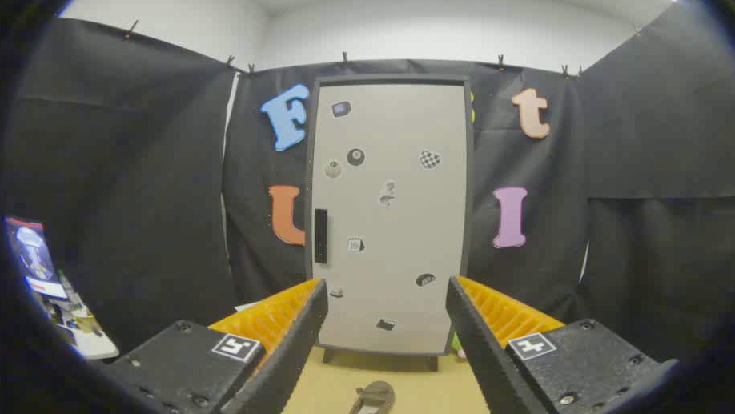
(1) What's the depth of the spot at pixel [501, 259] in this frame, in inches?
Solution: 40.6 inches
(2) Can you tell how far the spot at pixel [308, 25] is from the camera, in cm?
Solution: 169.0 centimeters
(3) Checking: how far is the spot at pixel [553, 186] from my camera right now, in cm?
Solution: 96.9 centimeters
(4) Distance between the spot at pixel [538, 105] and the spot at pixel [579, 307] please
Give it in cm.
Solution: 115.4 centimeters
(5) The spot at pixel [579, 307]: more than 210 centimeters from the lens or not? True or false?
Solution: false
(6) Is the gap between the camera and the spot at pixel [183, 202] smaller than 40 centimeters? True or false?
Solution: false
